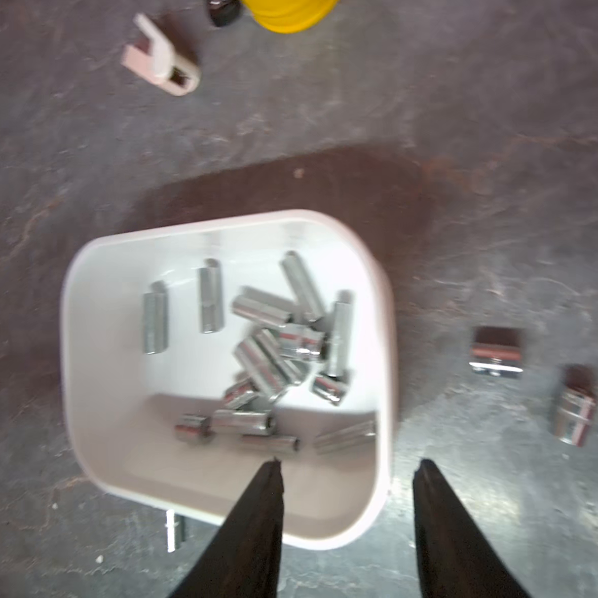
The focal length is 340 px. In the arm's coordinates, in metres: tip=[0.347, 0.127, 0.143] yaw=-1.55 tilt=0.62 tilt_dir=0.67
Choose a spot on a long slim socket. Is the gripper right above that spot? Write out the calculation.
Long slim socket: at (296, 273)
Where the gripper would land: (428, 378)
Gap right in the image ≈ -0.088 m
Gap up in the image ≈ 0.063 m
Image right, in the arm's axes = (cos(yaw), sin(yaw)) = (cos(-1.55), sin(-1.55)) = (0.021, -1.000)
Image up, in the arm's axes = (-sin(yaw), cos(yaw)) = (1.000, 0.021)
Move = gap right × image right + gap up × image up = -0.088 × (0.021, -1.000) + 0.063 × (1.000, 0.021) = (0.061, 0.089) m
Target = tip + move = (0.347, 0.127) + (0.061, 0.089) = (0.408, 0.216) m
Distance to move = √(0.061² + 0.089²) = 0.108 m
Lined up (within 0.02 m)? 0.108 ≥ 0.02, so no
